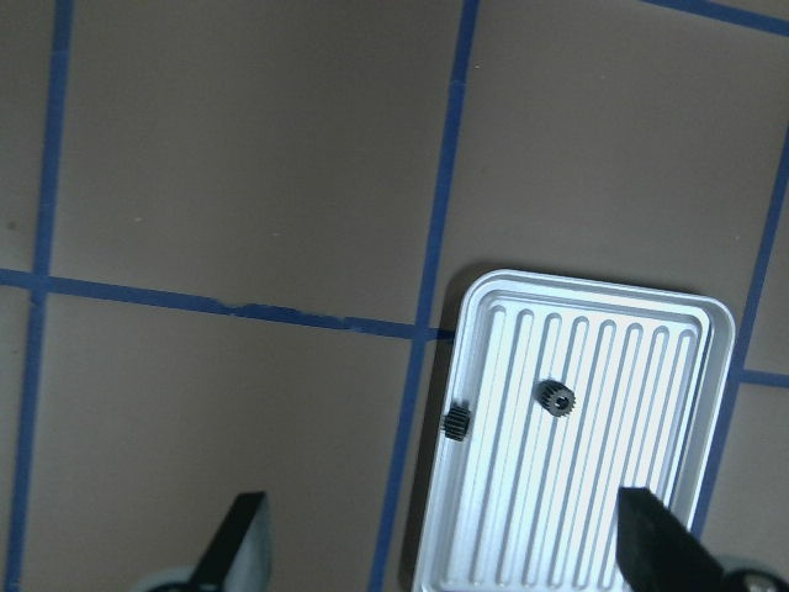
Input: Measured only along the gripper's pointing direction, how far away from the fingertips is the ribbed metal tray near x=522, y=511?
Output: 24.1 cm
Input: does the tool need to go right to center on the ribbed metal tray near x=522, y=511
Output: yes
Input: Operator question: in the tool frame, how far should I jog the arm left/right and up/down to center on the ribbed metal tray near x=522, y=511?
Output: 7.7 cm to the right, 12.4 cm down
